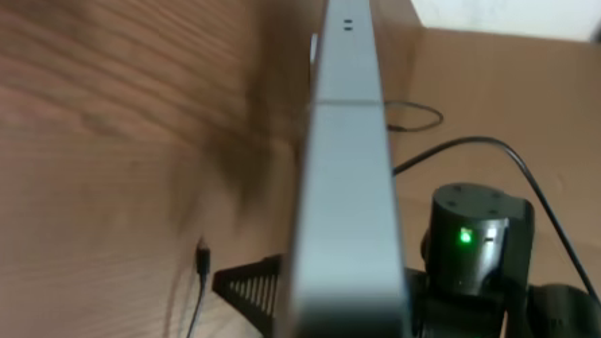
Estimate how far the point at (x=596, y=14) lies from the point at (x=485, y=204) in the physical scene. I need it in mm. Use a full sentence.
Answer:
The point at (x=596, y=14) lies at a distance from the point at (x=485, y=204) of about 690 mm.
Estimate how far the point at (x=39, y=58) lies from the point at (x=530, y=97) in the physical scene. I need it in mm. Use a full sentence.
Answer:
The point at (x=39, y=58) lies at a distance from the point at (x=530, y=97) of about 939 mm.
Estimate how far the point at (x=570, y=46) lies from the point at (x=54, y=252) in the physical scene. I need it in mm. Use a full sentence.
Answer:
The point at (x=570, y=46) lies at a distance from the point at (x=54, y=252) of about 999 mm.
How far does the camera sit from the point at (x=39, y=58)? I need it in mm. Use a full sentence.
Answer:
The z-distance from the camera to the point at (x=39, y=58) is 234 mm.
